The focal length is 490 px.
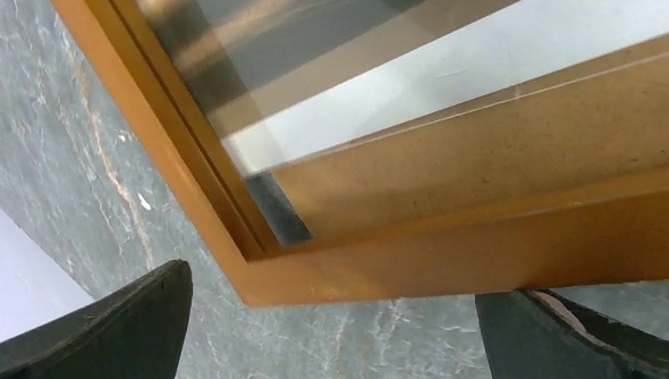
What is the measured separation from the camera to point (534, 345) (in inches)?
4.04

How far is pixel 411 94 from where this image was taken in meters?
0.130

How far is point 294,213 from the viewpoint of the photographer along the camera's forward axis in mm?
184

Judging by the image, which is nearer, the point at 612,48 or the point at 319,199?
the point at 612,48

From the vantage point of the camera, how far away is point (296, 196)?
17.8cm

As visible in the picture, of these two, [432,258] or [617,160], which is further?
[432,258]

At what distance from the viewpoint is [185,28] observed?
0.167m

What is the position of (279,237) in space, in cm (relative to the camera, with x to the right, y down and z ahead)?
(-2.2, 1.9, 19.6)

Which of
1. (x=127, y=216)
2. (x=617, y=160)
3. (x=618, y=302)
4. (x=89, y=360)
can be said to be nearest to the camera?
(x=89, y=360)

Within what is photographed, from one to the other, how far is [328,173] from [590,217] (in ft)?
0.270

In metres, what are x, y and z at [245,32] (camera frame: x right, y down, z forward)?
(-0.027, -0.048, 0.153)

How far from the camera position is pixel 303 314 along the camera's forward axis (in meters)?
0.225

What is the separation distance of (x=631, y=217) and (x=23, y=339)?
120mm

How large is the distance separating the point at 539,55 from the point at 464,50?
0.056ft

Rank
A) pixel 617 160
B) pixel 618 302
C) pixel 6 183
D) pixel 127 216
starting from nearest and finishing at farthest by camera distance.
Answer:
pixel 617 160
pixel 618 302
pixel 127 216
pixel 6 183

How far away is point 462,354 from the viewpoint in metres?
0.174

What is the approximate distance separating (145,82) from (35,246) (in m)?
0.389

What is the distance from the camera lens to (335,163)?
16.0 cm

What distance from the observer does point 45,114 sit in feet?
0.923

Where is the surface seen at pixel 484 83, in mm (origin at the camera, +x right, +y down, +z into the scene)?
(36, -25, 117)

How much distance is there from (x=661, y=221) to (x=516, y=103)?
0.130ft

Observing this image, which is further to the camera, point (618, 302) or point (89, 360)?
point (618, 302)

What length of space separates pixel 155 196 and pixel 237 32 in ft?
0.416
